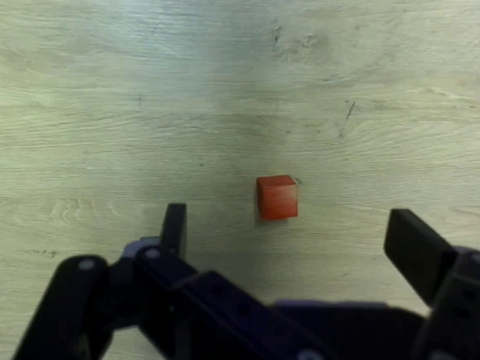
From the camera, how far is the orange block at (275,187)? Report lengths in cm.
It's 42.6 cm away.
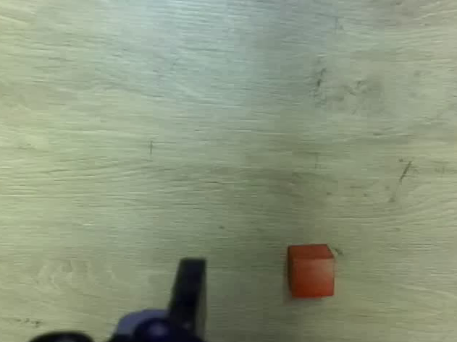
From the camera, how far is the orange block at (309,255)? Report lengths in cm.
It's 50.6 cm away.
